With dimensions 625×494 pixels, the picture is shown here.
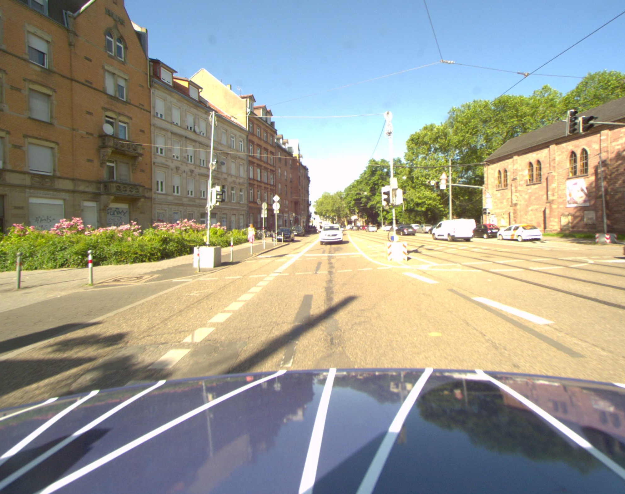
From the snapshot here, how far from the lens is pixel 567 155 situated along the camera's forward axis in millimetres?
24902

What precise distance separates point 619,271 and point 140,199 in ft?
95.9

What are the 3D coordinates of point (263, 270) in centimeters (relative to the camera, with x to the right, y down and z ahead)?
(-181, 85, 1115)

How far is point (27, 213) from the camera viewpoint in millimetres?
18480

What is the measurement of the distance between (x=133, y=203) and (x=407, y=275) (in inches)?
931

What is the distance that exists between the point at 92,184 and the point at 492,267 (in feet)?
85.1

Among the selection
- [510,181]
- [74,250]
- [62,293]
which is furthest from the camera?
[510,181]

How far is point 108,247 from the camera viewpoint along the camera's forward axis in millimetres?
12358

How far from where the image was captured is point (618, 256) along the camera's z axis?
576 inches

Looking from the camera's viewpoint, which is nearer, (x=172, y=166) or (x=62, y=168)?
(x=62, y=168)

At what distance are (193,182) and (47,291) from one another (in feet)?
81.2

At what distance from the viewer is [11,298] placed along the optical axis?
7623 millimetres

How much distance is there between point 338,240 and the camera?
23.2 metres

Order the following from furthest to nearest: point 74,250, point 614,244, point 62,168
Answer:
1. point 62,168
2. point 614,244
3. point 74,250

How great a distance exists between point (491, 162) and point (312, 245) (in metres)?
27.2

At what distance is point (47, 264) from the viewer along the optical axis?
1098 cm

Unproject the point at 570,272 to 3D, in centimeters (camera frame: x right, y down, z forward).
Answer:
(897, 90, 930)

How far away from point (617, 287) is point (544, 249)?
546 inches

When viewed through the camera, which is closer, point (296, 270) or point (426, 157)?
point (296, 270)

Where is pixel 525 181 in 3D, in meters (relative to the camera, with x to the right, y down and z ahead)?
(24.01, -7.26, 29.69)

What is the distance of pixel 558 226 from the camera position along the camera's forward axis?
2627cm

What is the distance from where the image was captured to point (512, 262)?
12.3 meters

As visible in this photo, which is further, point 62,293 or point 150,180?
point 150,180
